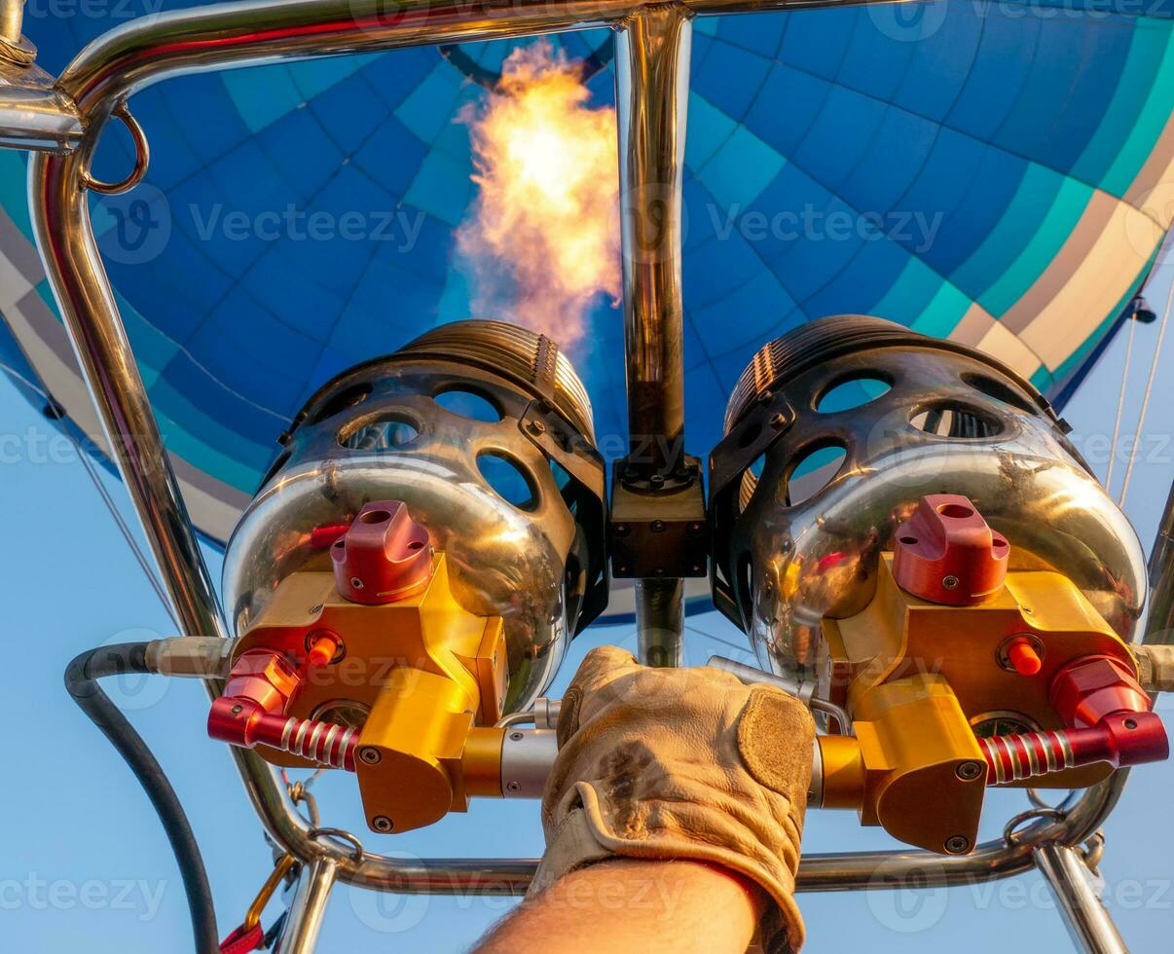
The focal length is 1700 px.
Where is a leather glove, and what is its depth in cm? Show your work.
Location: (681, 778)
Opposite edges: (559, 726), (801, 827)
Apparent size = √((801 − 559)² + (827 − 726)²) = 262 px
True size ≈ 11.7 cm
Depth = focal length × true size / apparent size = 1700 × 11.7 / 262 = 75.9 cm
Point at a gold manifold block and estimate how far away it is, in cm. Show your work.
Location: (947, 697)
Opposite edges: (824, 803), (1077, 589)
Apparent size = √((1077 − 824)² + (803 − 589)²) = 331 px
True size ≈ 16.6 cm
Depth = focal length × true size / apparent size = 1700 × 16.6 / 331 = 85.3 cm
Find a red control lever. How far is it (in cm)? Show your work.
Location: (1077, 748)
Opposite edges: (987, 761), (1163, 733)
Apparent size = √((1163 − 987)² + (761 − 733)²) = 178 px
True size ≈ 8.6 cm
Depth = focal length × true size / apparent size = 1700 × 8.6 / 178 = 82.1 cm
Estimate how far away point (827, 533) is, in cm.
92.9
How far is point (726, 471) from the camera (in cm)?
102.7
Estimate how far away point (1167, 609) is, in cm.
102.1
